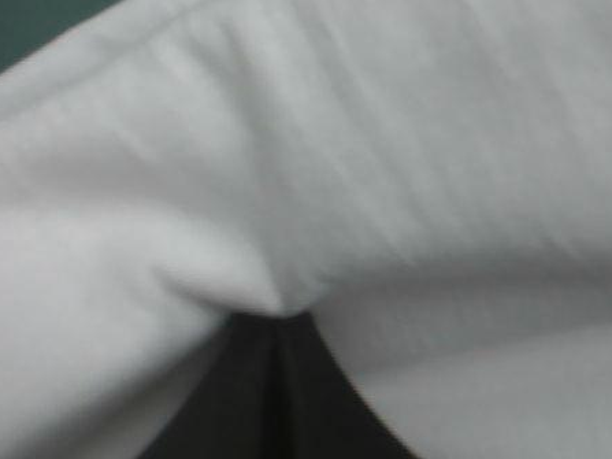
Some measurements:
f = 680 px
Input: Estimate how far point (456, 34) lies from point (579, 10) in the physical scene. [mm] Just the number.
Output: 22
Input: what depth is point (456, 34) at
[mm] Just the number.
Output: 116
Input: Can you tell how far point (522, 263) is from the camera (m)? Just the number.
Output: 0.121
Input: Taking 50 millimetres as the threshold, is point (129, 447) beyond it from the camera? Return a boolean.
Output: true
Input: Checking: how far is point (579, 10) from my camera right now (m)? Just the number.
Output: 0.119
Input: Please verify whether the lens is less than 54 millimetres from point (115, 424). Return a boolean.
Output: false
